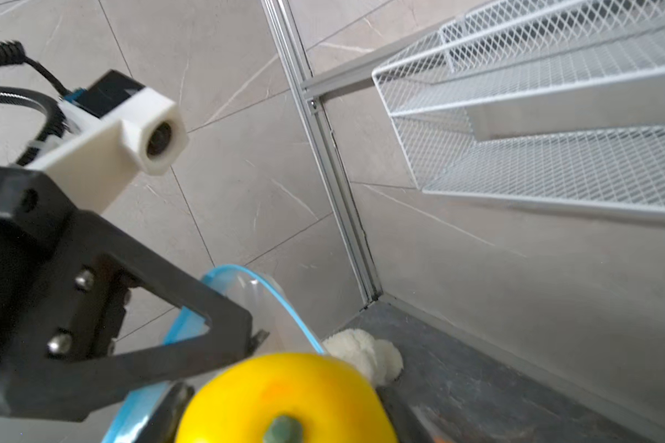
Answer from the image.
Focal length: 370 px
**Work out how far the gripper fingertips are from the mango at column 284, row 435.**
0.032 m.

